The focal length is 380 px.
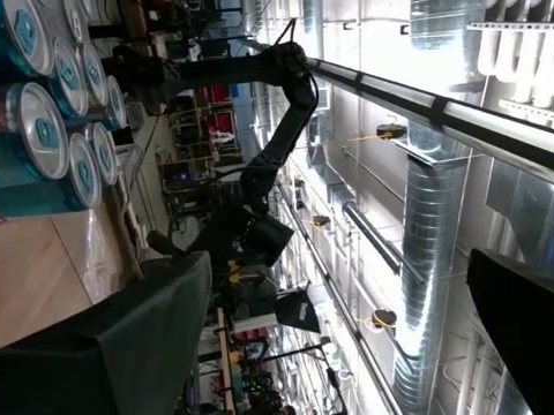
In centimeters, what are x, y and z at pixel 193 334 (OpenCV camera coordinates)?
(-2.1, 3.2, 9.5)

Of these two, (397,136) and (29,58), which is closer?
(29,58)

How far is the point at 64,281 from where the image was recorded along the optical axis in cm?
49.6

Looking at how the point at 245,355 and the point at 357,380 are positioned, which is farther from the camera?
the point at 357,380

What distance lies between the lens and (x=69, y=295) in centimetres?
50.5

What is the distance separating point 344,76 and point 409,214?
1.171 m

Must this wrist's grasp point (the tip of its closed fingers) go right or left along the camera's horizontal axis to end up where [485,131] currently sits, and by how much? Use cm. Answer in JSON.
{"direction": "right", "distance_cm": 87.2}

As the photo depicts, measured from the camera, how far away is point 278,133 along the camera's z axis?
67.6cm

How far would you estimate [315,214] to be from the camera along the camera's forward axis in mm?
4708

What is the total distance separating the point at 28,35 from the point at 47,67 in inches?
0.78

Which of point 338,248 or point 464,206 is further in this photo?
point 338,248

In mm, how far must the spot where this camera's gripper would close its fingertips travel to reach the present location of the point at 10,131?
168

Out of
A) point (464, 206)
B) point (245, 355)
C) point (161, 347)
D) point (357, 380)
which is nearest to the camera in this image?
point (161, 347)

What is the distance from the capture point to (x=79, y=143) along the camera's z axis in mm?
256

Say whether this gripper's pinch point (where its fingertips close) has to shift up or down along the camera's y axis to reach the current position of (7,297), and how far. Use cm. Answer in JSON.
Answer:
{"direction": "down", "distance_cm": 6.8}

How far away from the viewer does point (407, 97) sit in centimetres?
207.8

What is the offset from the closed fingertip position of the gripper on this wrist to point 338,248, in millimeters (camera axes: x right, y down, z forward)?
(727, 471, 4381)

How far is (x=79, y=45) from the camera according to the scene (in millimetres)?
303

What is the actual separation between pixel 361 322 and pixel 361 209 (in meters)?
1.339

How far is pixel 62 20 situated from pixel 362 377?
14.616ft

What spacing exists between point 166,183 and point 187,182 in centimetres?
24.6

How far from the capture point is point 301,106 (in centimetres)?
69.4

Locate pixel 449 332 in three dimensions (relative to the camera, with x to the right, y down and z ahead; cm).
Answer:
(151.1, 109.6, 320.1)

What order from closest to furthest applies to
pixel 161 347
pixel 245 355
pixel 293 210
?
1. pixel 161 347
2. pixel 245 355
3. pixel 293 210

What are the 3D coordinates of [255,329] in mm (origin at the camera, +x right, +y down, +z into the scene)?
(-196, 1147, 3572)

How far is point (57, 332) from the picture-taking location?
0.212 ft

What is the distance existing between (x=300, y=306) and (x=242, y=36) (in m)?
2.776
